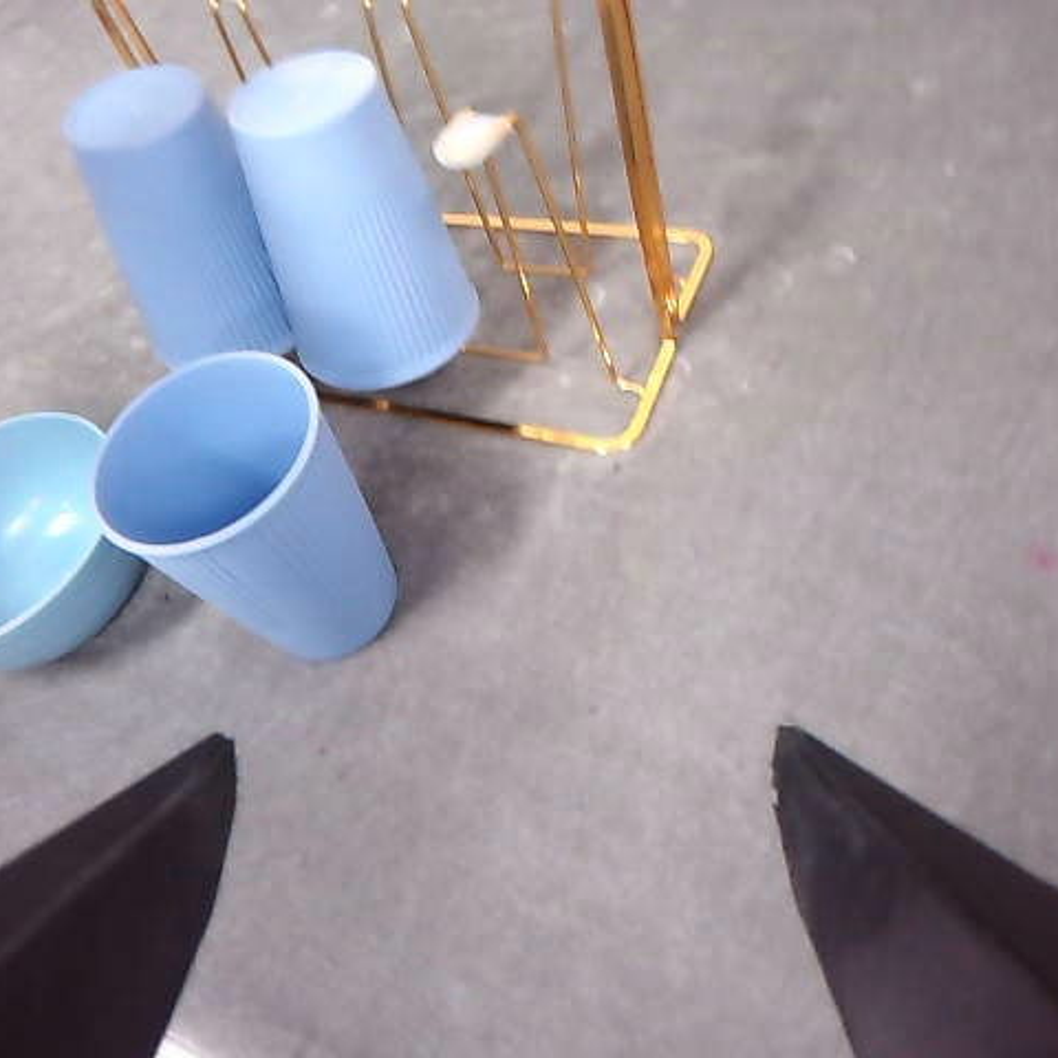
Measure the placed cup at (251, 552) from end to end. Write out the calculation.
True size ≈ 11.4 cm
Edges: (170, 376), (298, 654)
Size in the image = sqrt((298 - 170)^2 + (654 - 376)^2) = 306 px
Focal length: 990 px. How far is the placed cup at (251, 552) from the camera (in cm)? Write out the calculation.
Depth = focal length * true size / size in the image = 990 * 11.4 / 306 = 36.9 cm
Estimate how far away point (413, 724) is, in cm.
37.3
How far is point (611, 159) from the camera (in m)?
0.523
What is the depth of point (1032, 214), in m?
0.423
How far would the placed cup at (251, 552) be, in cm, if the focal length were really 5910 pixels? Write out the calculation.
Depth = focal length * true size / size in the image = 5910 * 11.4 / 306 = 220.2 cm
